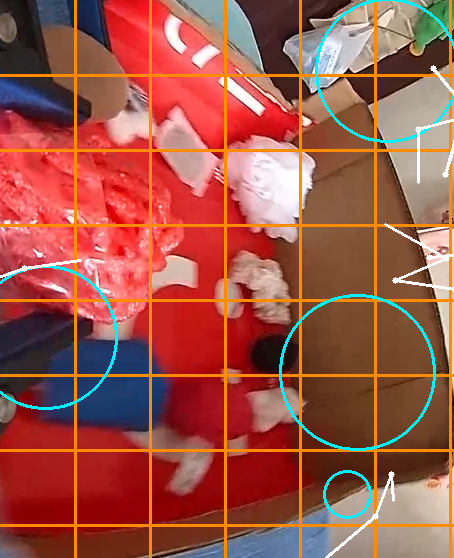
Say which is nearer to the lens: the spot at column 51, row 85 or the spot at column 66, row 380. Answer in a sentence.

Of the spot at column 51, row 85 and the spot at column 66, row 380, the one in front from the camera's view is the spot at column 51, row 85.

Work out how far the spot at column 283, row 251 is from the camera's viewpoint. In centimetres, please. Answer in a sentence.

The spot at column 283, row 251 sits 38.9 centimeters from the camera.

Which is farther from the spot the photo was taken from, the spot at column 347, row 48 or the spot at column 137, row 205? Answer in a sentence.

Of the spot at column 347, row 48 and the spot at column 137, row 205, the more remote from the camera is the spot at column 347, row 48.

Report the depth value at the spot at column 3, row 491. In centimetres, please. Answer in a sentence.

The spot at column 3, row 491 lies at roughly 13.2 centimeters from the camera.

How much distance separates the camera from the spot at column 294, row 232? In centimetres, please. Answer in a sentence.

The spot at column 294, row 232 lies at roughly 36.7 centimeters from the camera.

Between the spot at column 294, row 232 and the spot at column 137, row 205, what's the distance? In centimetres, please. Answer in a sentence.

From the spot at column 294, row 232 to the spot at column 137, row 205 it is 27.5 centimeters.

